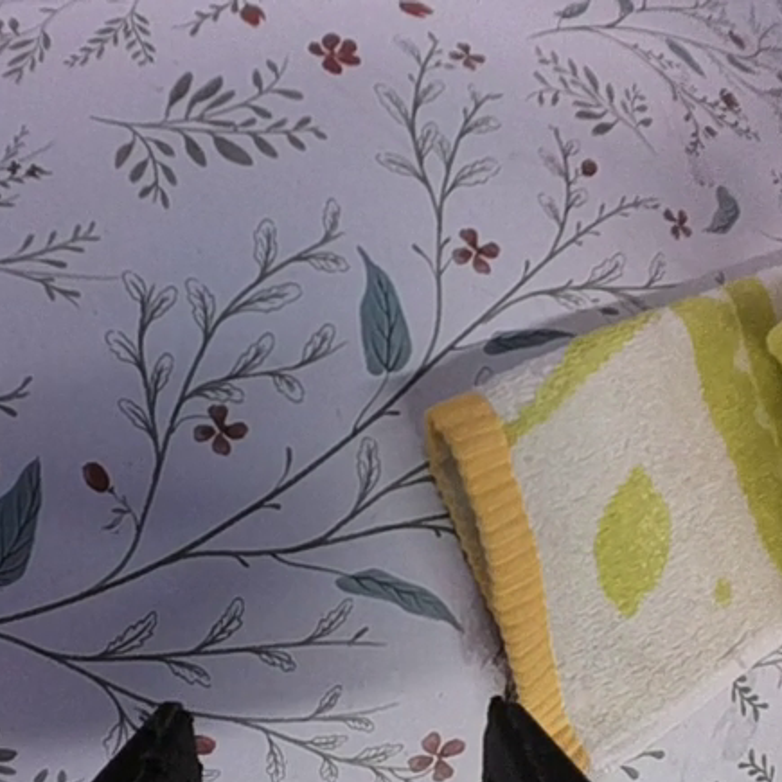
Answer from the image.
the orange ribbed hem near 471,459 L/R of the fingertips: right
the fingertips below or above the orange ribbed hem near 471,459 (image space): below
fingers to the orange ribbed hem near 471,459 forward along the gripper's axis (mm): 58
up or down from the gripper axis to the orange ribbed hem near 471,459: up
